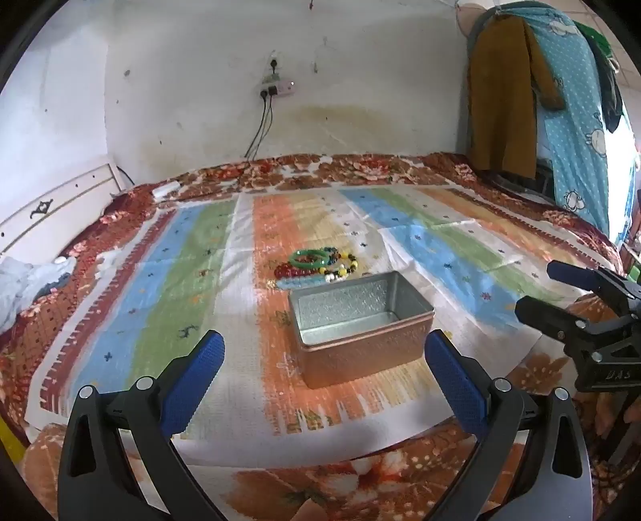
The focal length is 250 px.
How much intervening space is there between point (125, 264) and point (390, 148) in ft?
4.351

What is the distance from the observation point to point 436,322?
0.305 m

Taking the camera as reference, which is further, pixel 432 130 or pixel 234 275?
pixel 432 130

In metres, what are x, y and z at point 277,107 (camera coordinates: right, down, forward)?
(-0.233, -0.769, 1.014)

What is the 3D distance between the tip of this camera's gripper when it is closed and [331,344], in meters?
0.088

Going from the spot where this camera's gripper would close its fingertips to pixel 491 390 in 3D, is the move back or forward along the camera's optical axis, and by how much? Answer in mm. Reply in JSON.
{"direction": "back", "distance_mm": 72}

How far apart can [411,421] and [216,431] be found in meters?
0.190

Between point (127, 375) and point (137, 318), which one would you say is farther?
point (137, 318)

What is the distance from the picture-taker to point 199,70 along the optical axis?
2.653ft

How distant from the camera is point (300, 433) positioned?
7.46 inches

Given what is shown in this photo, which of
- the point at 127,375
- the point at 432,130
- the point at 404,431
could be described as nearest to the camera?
the point at 404,431

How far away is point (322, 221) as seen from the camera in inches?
25.34

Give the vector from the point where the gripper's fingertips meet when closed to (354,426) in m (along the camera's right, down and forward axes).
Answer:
(0.028, 0.118, 0.065)

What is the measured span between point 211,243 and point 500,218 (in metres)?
0.923

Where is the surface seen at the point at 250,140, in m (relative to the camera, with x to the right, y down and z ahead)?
(-0.369, -0.619, 1.073)

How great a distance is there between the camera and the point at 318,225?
61.5 centimetres

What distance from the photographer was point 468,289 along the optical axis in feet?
1.245

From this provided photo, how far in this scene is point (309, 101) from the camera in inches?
40.55

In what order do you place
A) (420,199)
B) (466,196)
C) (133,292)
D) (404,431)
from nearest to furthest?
1. (404,431)
2. (133,292)
3. (420,199)
4. (466,196)

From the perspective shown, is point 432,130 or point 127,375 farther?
point 432,130

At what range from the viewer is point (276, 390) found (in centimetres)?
23.1

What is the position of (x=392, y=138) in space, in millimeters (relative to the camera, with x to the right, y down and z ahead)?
(378, -702, 1206)

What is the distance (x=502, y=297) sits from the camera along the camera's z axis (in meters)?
0.346

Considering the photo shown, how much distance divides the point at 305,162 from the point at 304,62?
0.539 meters

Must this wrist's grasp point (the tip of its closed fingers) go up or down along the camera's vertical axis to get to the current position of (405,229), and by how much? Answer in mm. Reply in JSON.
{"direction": "up", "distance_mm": 124}

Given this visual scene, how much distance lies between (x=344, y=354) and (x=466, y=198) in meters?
0.994

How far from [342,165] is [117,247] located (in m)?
1.000
